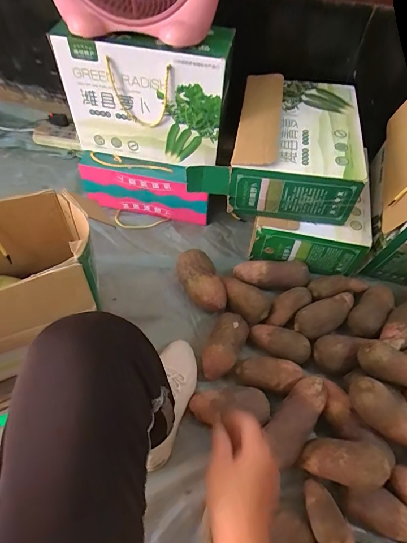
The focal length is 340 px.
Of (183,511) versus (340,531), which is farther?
(183,511)

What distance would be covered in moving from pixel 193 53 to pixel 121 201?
16.21 inches

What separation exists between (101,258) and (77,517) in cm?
63.9

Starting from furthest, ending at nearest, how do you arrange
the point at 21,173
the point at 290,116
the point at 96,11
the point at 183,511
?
the point at 21,173
the point at 290,116
the point at 96,11
the point at 183,511

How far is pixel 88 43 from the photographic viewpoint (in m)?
0.69

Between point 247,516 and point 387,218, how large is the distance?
66.6cm

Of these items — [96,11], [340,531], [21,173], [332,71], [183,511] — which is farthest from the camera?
[332,71]

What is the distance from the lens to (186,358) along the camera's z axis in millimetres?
688

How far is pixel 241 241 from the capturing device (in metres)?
0.99

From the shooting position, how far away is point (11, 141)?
113.6cm

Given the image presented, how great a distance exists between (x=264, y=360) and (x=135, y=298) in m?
0.33

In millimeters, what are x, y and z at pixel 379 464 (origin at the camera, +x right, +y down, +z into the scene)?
(280, 307, 547)

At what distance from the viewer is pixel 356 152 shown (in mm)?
722

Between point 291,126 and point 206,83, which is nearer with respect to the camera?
point 206,83

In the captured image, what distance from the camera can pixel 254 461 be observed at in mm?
325

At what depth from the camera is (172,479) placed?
0.63m

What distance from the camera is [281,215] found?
787 millimetres

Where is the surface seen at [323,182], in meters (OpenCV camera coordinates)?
(0.244, -0.179, 0.698)

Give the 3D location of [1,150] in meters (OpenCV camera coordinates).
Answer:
(-0.667, -0.400, 1.136)

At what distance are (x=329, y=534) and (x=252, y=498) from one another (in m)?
0.33

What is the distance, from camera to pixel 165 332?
77.7cm

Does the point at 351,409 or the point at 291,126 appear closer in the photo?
the point at 351,409

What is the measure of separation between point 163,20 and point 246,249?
565mm
